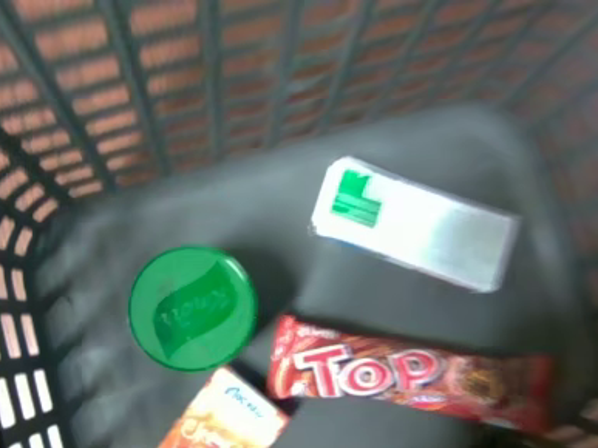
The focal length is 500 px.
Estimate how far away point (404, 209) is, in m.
0.326
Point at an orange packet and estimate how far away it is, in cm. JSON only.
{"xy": [227, 427], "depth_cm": 30.0}
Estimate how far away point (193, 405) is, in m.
0.303
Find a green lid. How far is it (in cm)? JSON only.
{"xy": [193, 300], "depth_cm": 25.3}
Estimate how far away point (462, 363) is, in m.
0.322
